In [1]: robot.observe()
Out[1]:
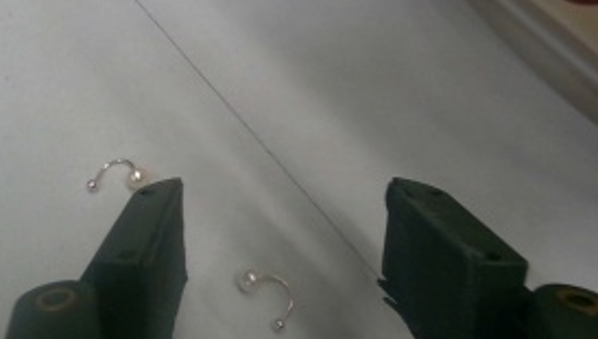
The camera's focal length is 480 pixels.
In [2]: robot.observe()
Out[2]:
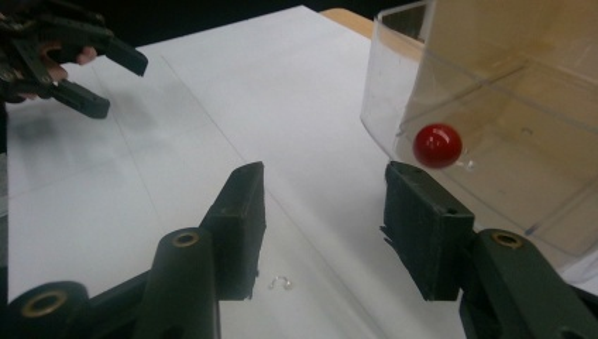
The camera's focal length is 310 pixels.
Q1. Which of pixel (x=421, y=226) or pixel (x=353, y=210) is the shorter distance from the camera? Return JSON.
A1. {"value": "pixel (x=421, y=226)"}

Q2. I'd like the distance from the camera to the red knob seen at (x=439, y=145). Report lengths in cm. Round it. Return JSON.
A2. {"value_cm": 11}

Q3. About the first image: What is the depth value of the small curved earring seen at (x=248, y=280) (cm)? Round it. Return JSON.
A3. {"value_cm": 12}

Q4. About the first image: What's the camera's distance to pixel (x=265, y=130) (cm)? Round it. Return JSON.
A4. {"value_cm": 13}

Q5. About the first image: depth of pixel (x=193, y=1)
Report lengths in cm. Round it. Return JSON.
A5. {"value_cm": 15}

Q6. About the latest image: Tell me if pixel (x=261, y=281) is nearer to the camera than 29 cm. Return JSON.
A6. {"value": true}

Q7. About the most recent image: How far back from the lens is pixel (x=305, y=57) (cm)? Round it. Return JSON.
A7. {"value_cm": 45}

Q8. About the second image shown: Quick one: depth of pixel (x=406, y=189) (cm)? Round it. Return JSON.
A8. {"value_cm": 9}

